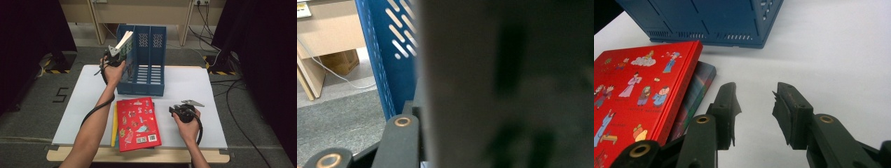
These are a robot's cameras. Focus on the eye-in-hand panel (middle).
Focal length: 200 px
camera depth of pixel <330, 116>:
129 cm
pixel <361, 88> depth estimate:
152 cm
depth difference (pixel <309, 145> farther than pixel <412, 128>):
104 cm
deeper object, pixel <362, 59> vs pixel <368, 126>:
Pixel <362, 59>
line length pixel <412, 128> to pixel <395, 53>:
19 cm
pixel <395, 53> observed depth:
25 cm
true distance pixel <368, 126> to pixel <309, 145>:
33 cm
